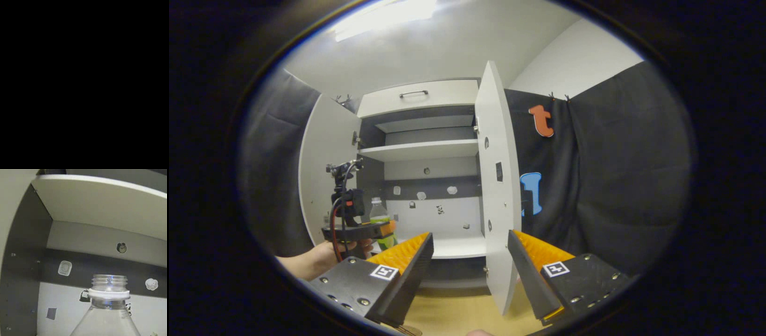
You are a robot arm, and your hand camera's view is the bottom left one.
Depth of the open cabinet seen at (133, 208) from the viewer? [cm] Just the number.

31.8

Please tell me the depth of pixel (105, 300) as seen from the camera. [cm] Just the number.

9.8

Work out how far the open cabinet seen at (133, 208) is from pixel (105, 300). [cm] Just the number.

28.7

